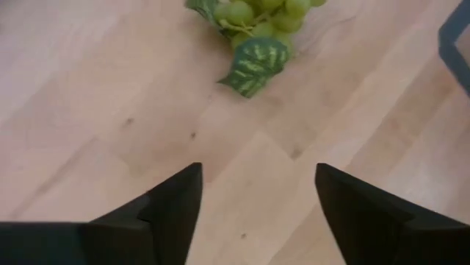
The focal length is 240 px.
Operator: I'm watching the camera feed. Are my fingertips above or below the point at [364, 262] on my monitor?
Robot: The fingertips appear above the point at [364, 262] in the photo.
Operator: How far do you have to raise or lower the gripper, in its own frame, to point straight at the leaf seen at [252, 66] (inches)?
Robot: It's 1.7 in up in the gripper's frame.
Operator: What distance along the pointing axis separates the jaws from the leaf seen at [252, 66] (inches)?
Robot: About 3.3 in, forward only.
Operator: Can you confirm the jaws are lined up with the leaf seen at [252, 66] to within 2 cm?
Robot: No
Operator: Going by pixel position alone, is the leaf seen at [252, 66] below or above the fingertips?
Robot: In the 2D image, the leaf seen at [252, 66] is above the fingertips.
